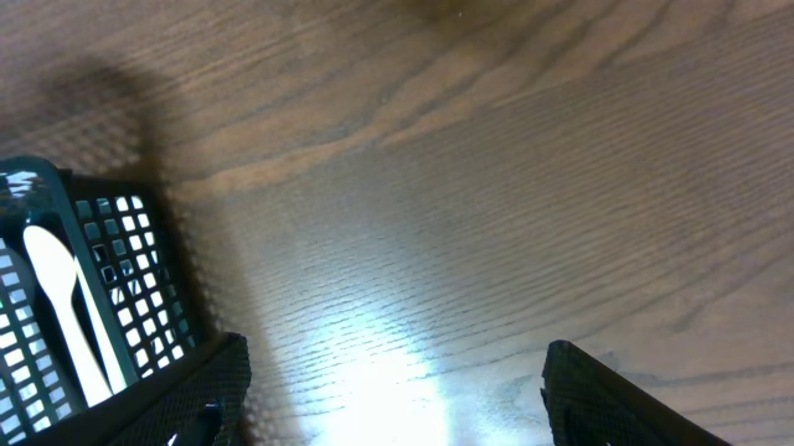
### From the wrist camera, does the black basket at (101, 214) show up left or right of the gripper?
left

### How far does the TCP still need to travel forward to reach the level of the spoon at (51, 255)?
16.3 centimetres

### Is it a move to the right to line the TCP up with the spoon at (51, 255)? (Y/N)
N

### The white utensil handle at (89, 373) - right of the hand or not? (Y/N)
N

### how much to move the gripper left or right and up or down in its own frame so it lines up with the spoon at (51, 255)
23.4 centimetres to the left / 6.3 centimetres down

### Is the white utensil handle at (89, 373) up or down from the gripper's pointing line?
down

